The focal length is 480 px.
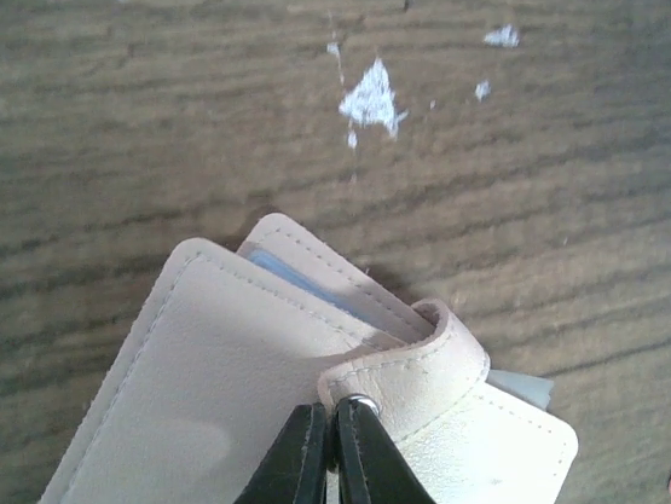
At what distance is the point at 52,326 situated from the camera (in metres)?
0.097

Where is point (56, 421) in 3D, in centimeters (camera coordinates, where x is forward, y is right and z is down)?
(9.7, -5.9, 3.5)

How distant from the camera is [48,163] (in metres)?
0.097

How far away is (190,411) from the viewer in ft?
0.318

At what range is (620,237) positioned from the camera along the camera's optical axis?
0.137m

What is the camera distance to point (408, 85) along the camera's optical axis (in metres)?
0.120

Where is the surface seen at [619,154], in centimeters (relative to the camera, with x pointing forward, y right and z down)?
(13.7, 8.2, -2.8)

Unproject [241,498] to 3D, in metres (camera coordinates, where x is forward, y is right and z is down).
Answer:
(0.058, -0.012, 0.031)

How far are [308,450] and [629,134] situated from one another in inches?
5.08

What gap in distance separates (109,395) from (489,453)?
0.089m

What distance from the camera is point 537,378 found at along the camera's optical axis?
0.423 ft

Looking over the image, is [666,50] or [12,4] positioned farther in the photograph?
[666,50]

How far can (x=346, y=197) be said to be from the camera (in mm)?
115

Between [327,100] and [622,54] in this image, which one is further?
[622,54]

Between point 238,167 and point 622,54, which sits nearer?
point 238,167

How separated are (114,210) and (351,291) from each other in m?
0.055

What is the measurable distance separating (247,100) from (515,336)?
0.091 m

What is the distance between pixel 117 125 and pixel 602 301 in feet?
0.441

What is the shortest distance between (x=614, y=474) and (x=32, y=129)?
174 mm

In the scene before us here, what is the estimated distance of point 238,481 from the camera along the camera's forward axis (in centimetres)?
9.9

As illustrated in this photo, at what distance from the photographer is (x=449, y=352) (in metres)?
0.104
